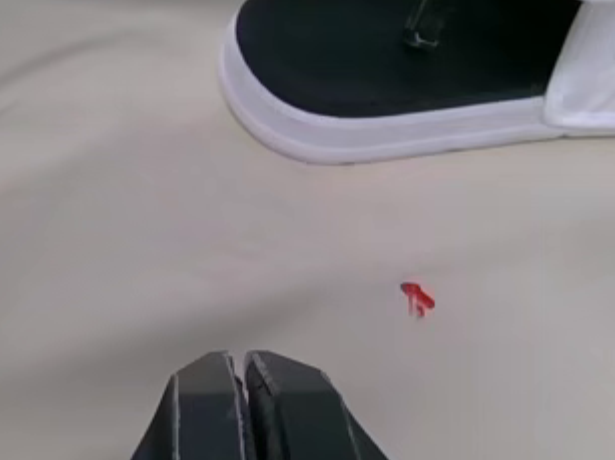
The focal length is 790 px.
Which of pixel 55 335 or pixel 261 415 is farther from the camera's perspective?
pixel 55 335

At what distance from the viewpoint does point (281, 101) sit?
0.897ft

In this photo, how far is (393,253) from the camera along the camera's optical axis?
0.254m

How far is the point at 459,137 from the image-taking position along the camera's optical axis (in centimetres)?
28.8

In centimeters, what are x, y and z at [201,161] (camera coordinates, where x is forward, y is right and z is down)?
(25.7, -3.5, -2.2)

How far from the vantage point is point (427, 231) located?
262mm

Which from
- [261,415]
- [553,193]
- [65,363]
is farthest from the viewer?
[553,193]

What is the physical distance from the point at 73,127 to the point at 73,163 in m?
0.015

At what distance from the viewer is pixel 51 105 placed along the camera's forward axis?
25.6cm

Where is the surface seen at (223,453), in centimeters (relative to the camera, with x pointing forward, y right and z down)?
(7.1, -0.8, 2.1)

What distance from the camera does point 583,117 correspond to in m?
0.305

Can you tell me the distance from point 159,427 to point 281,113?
0.675ft

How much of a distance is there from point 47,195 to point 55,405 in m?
0.071

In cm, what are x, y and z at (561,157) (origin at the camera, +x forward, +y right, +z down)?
(29.6, 8.8, -2.5)

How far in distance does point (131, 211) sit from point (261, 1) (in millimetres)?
110

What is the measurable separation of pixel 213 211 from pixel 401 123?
0.259 feet

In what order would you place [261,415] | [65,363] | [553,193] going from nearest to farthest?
1. [261,415]
2. [65,363]
3. [553,193]

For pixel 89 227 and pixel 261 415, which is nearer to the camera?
pixel 261 415

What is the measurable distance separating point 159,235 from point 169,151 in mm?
34

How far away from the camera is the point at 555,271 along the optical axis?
0.875 ft

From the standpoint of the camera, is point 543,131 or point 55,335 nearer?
point 55,335

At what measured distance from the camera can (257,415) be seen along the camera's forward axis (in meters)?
0.078

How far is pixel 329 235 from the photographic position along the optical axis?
0.825 ft
